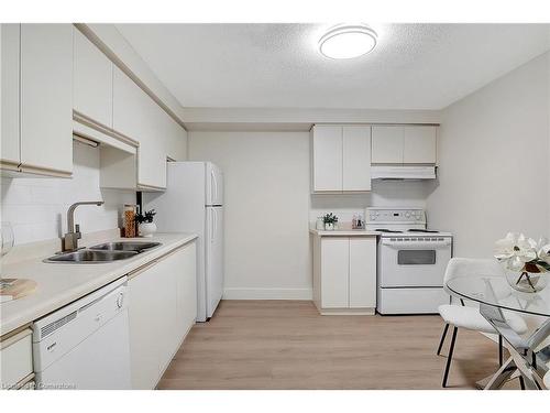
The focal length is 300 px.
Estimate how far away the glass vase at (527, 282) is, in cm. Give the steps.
Edges: (506, 277), (549, 280)
True span ~ 23.5 cm
Span in pixels = sqrt((549 - 506)**2 + (280 - 277)**2) = 43 px
Depth = focal length * true span / span in pixels = 300 * 23.5 / 43 = 164.0 cm
